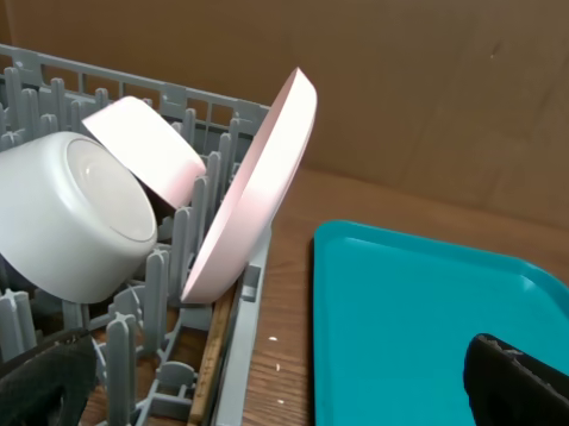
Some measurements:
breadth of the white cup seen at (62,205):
4.0 in.
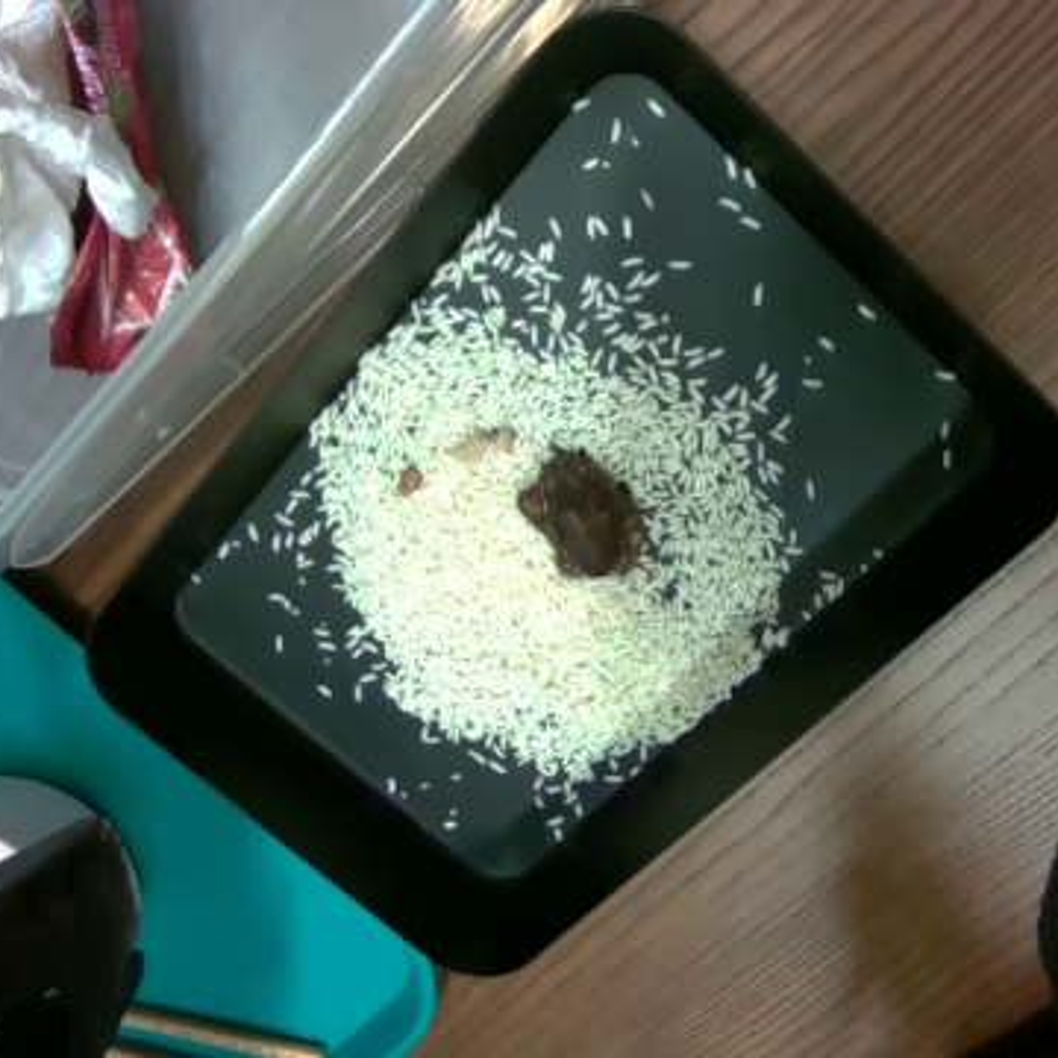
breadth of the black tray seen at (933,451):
10.9 in.
